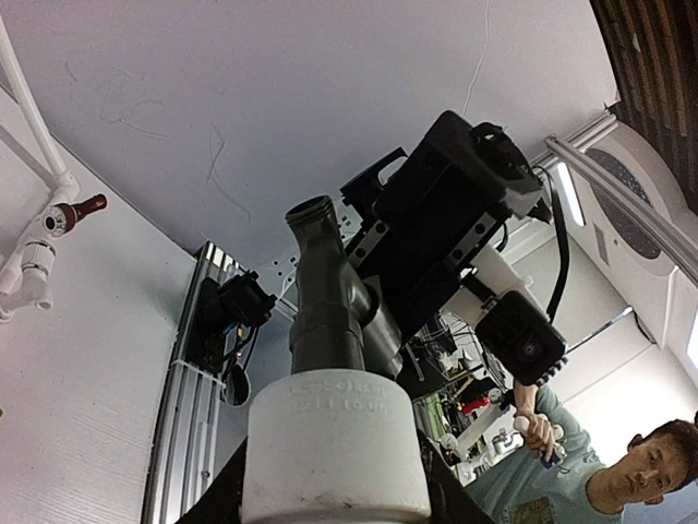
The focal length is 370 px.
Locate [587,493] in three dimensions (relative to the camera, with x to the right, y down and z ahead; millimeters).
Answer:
(647, 622, 680)

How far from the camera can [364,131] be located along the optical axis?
65.0 cm

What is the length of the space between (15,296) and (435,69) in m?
0.69

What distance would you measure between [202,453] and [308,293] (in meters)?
0.49

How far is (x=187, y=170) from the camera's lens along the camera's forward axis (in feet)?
2.15

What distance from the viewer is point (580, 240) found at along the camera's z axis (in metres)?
4.77

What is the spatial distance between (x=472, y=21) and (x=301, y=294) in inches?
25.00

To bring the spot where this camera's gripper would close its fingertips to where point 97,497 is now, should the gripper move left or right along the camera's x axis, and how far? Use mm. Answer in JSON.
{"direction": "left", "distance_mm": 284}

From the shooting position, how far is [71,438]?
1.073 feet

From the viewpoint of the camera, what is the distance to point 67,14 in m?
0.43

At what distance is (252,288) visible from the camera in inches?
22.51

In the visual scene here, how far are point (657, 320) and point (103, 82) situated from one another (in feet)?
16.67

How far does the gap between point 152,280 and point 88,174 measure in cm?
24.2

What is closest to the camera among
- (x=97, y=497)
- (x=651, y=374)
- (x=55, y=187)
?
(x=97, y=497)

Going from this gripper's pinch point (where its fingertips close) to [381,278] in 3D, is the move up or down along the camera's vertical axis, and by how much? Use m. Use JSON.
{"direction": "up", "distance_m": 0.038}

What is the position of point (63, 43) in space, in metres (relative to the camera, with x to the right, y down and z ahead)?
(-0.489, -0.376, 0.457)

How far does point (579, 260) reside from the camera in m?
4.96

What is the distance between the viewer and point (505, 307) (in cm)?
19.0

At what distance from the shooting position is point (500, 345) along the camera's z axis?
189mm

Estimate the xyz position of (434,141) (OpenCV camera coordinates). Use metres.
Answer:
(0.049, -0.058, 0.179)

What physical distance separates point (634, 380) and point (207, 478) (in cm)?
511.1

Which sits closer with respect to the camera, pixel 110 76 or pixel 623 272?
pixel 110 76

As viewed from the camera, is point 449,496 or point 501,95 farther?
point 501,95

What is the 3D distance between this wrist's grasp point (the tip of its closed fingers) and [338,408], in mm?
39

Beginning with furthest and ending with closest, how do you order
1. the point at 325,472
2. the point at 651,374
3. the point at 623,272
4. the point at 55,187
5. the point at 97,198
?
the point at 623,272
the point at 651,374
the point at 55,187
the point at 97,198
the point at 325,472

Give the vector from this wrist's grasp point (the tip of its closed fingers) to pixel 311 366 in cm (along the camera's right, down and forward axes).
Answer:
(-0.7, -2.6, -1.1)

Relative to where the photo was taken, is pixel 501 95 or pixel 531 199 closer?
pixel 531 199
